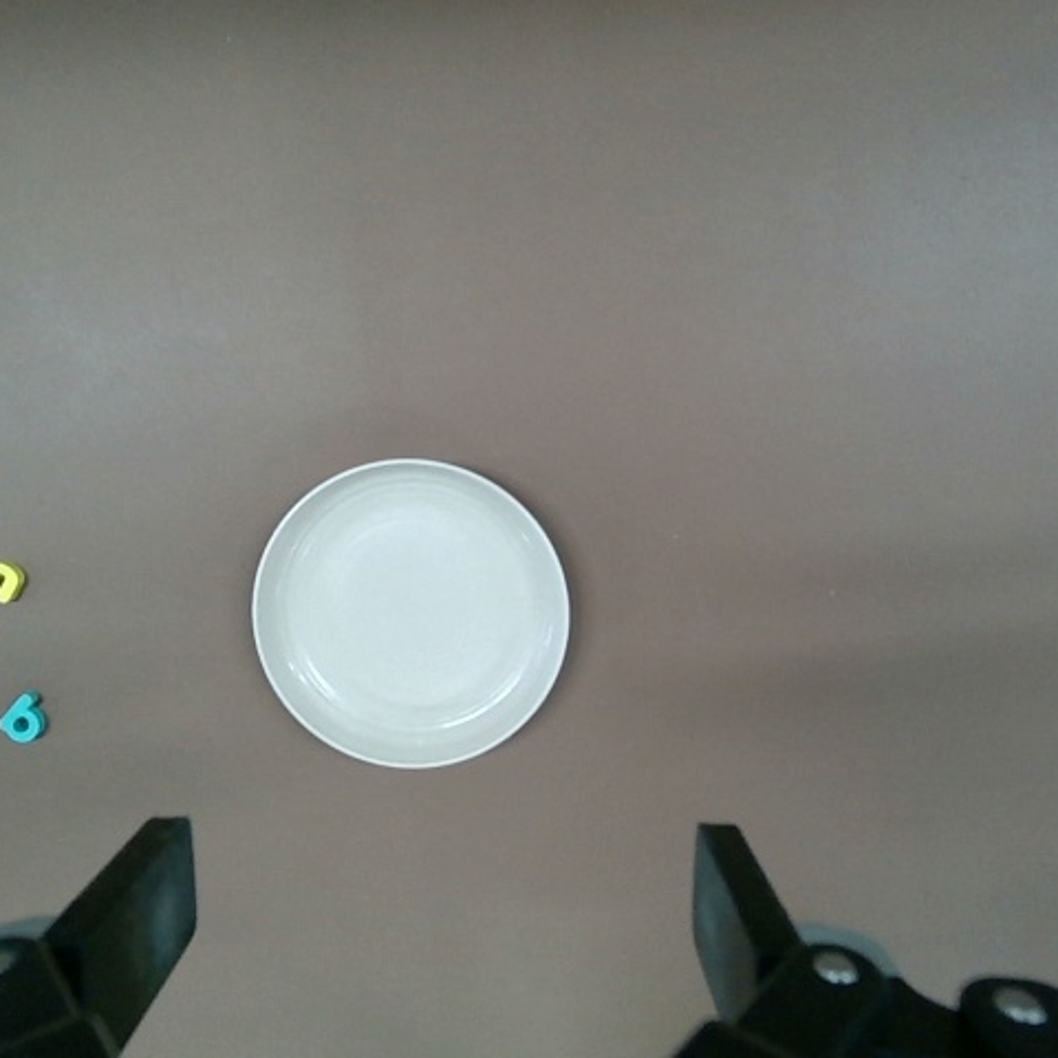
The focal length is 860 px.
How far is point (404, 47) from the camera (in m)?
0.513
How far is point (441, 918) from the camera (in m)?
0.591
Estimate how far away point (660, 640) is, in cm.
56.0
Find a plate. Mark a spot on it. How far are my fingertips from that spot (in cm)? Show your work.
Where the fingertips would meet: pixel (451, 842), depth ≈ 16.4 cm
Plate: pixel (411, 611), depth ≈ 55.6 cm
Ahead = object depth - fingertip depth = 55.6 - 16.4 = 39.2 cm
Right of the fingertips ≈ -5.2 cm
Down from the fingertips ≈ -0.8 cm
Straight-line distance = √(ahead² + right² + down²) = √(39.2² + (-5.2)² + (-0.8)²) = 39.6 cm
